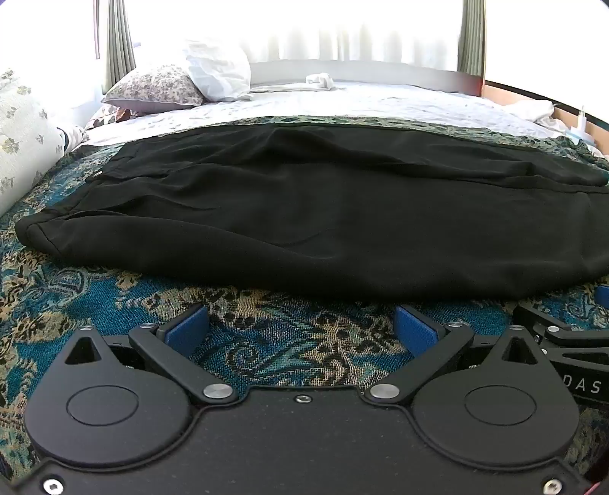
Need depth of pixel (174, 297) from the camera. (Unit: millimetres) 160
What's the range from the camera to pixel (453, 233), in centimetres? 19.6
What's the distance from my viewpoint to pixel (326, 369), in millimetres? 122
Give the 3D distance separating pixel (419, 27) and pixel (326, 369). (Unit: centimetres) 191.6
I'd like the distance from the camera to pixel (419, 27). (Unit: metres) 1.275
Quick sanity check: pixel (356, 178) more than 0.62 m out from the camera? No.
